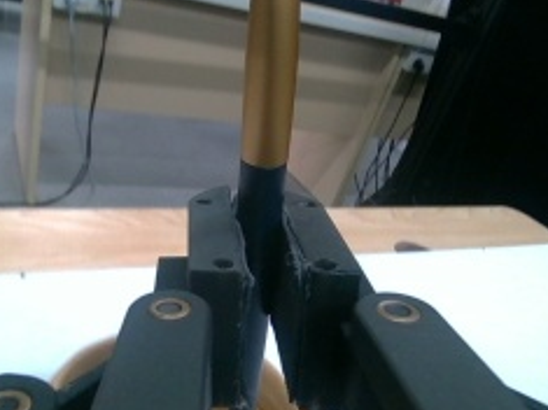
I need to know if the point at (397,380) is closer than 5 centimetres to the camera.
no

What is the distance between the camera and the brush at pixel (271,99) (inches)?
The camera is 3.5 inches from the brush at pixel (271,99).

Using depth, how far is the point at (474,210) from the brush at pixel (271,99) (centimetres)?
I'd say 57.9 centimetres.

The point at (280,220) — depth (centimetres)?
9.8 centimetres, roughly.

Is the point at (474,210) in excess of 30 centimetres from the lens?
yes

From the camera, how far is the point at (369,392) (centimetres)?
Close to 7.6 centimetres.

